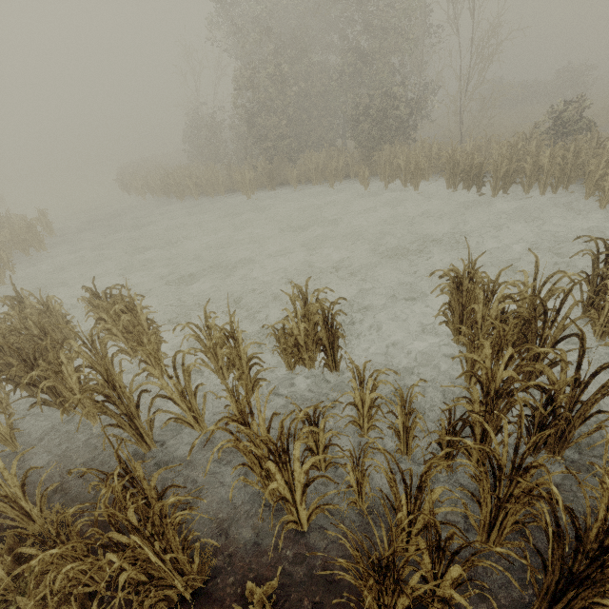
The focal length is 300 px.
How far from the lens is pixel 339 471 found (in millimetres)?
4199

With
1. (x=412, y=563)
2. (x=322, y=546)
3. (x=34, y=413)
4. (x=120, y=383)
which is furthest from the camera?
(x=34, y=413)

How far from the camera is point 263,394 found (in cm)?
562

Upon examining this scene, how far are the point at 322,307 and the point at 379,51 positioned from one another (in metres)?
19.2

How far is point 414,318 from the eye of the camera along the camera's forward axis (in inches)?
268

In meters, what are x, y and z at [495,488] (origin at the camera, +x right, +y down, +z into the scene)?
(1.85, 1.79, 2.96)

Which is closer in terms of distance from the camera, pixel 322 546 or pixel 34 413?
pixel 322 546

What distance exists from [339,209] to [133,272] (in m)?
9.23

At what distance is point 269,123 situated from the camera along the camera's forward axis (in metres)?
18.8

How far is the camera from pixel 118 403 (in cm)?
445

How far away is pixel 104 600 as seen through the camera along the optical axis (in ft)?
11.0

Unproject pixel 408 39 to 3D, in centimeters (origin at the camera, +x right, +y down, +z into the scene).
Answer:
(590, -1500, 1723)

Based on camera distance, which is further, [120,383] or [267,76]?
[267,76]

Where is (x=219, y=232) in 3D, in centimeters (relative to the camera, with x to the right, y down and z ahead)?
(-402, -339, 1437)

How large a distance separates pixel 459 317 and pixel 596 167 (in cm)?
924

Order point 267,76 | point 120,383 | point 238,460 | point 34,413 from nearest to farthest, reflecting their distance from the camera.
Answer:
point 120,383, point 238,460, point 34,413, point 267,76

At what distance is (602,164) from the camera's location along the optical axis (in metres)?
9.77

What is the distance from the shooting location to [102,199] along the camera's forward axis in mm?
28156

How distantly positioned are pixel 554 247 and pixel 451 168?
680 centimetres

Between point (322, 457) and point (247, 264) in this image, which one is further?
point (247, 264)

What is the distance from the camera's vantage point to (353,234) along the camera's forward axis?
37.9ft

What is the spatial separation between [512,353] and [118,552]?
444 cm
